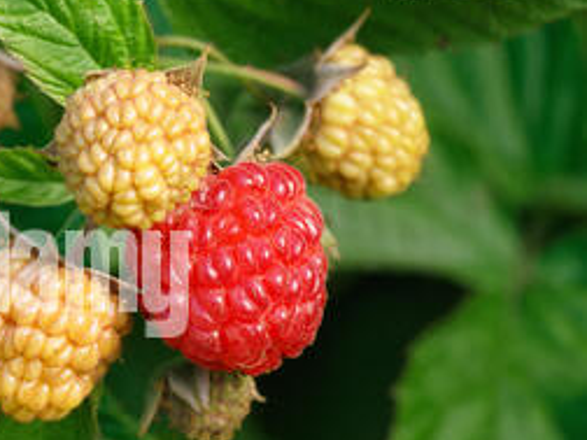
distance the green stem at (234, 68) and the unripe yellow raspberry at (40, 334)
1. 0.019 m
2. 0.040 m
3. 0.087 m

2

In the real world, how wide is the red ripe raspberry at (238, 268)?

0.021 m

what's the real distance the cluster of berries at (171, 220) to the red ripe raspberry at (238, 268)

0.009 m

